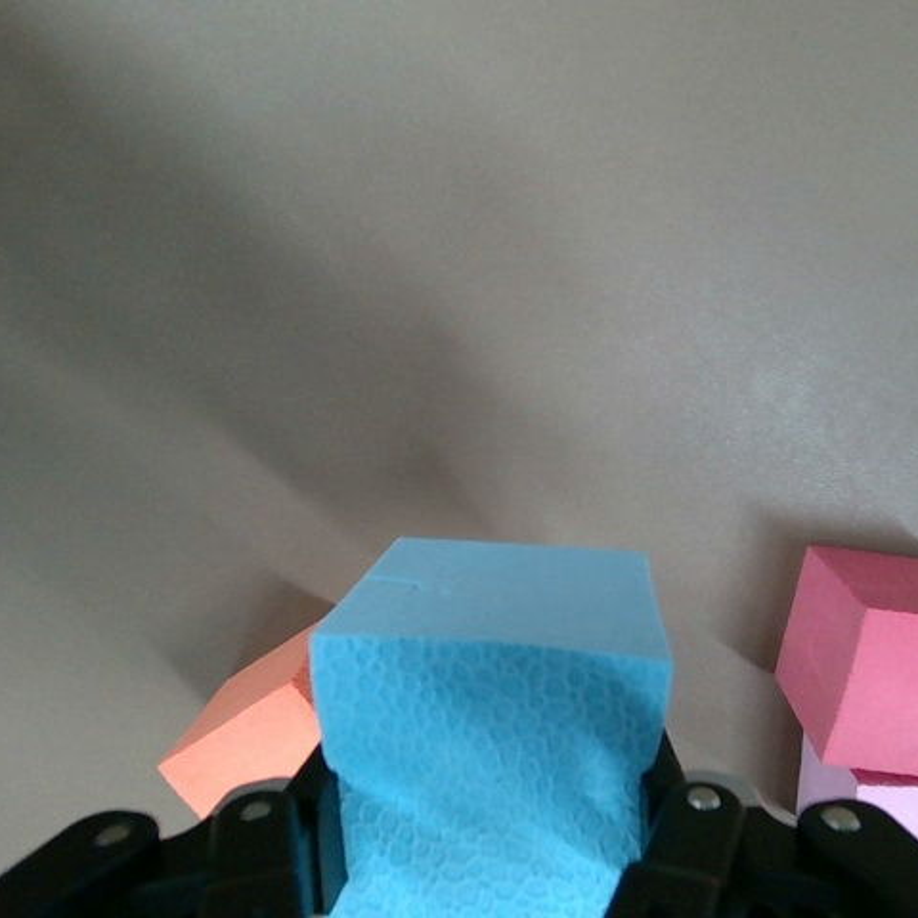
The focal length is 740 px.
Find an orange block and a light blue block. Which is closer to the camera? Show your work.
Orange block: at (257, 731), depth ≈ 25.3 cm
Light blue block: at (494, 677), depth ≈ 12.2 cm
Depths: 12.2 < 25.3
Closer to the camera: light blue block
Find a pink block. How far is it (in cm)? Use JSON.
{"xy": [907, 664], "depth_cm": 24.2}
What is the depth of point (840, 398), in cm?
27.9
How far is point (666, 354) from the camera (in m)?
0.276
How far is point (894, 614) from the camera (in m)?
0.238
